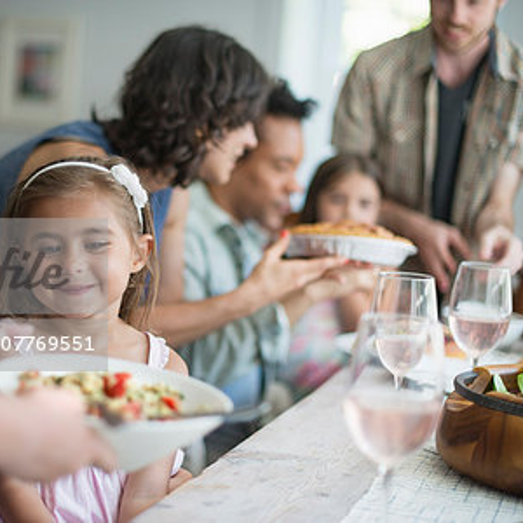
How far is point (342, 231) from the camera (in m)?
2.203
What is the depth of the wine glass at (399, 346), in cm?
95.8
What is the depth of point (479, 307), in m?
1.454
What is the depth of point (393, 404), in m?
0.828
